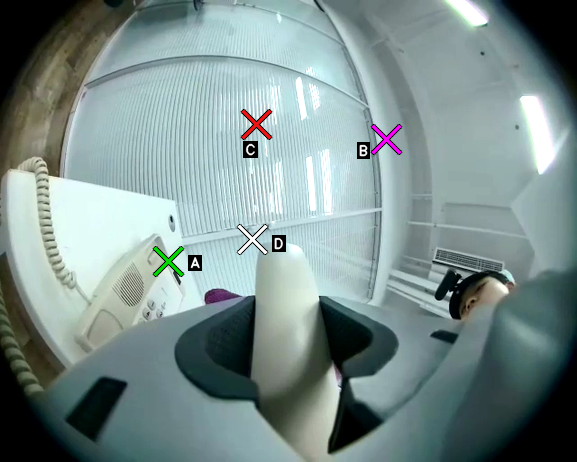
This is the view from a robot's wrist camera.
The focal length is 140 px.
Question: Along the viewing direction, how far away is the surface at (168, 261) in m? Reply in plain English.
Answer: Roughly 0.218 meters from the viewpoint.

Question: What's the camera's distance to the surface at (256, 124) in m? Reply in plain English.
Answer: Maybe 0.616 meters.

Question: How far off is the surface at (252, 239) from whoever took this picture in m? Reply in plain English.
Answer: Roughly 0.699 meters from the viewpoint.

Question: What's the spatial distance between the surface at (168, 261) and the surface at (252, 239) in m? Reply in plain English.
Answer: ~0.484 meters

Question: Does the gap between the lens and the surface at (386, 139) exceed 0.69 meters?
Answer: yes

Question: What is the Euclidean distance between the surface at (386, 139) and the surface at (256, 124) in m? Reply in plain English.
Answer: My estimate is 1.501 meters.

